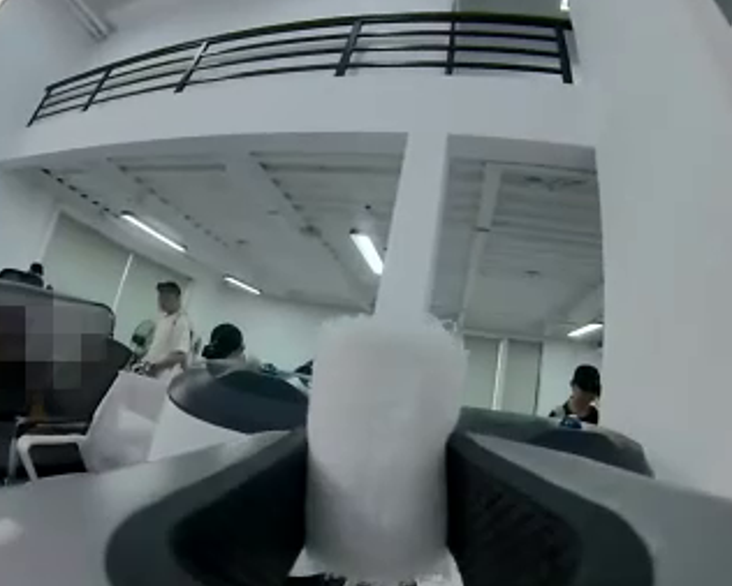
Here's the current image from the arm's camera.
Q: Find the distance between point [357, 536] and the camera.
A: 97 millimetres
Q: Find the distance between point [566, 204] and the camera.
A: 2338 millimetres
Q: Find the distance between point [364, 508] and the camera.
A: 98 millimetres
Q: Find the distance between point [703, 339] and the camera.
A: 606 millimetres
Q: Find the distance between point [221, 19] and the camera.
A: 2812 millimetres
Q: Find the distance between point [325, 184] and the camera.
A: 2832 millimetres
